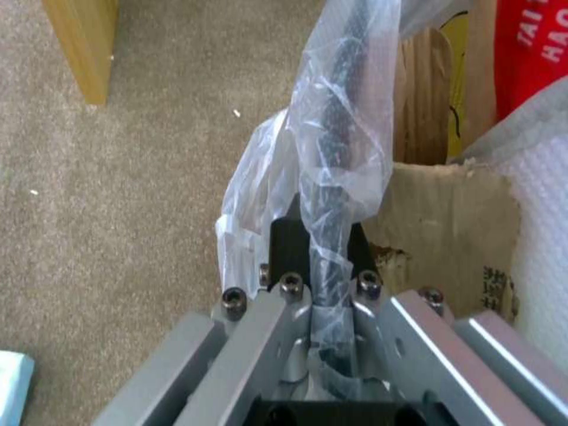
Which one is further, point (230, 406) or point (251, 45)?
point (251, 45)

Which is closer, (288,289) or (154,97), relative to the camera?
(288,289)

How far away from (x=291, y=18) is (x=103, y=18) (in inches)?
11.76

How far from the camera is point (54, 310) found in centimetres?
31.0

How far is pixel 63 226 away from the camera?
33.8 centimetres

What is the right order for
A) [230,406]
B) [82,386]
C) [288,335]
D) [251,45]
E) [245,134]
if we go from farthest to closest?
[251,45]
[245,134]
[82,386]
[288,335]
[230,406]

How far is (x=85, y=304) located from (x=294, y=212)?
0.304 meters

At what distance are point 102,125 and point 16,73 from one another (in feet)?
0.413

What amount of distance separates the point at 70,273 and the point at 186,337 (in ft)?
1.078

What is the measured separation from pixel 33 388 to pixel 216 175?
0.258m

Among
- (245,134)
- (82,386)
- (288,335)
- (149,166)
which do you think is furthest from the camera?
(245,134)

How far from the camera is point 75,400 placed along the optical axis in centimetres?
29.1

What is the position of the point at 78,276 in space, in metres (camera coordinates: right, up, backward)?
(-0.234, -0.053, -0.325)

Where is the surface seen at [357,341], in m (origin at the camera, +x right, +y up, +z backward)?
(0.026, -0.034, -0.102)

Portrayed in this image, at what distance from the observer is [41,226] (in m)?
0.333

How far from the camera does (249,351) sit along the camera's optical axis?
2.92 inches

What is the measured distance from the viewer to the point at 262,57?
47.9 cm

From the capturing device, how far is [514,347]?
72 mm

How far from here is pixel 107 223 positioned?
0.349m

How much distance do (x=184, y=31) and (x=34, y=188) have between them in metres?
0.271

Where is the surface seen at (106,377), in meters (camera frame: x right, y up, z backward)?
(-0.188, -0.130, -0.302)

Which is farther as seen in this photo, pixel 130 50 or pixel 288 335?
pixel 130 50

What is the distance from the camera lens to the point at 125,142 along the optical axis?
1.263 feet
